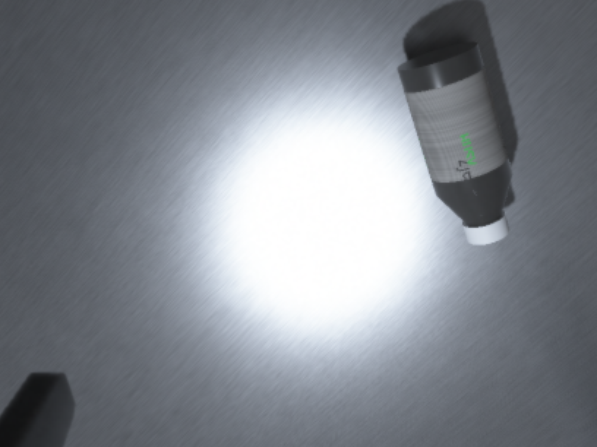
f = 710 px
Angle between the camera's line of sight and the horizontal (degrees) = 68
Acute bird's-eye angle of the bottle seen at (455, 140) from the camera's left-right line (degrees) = 70
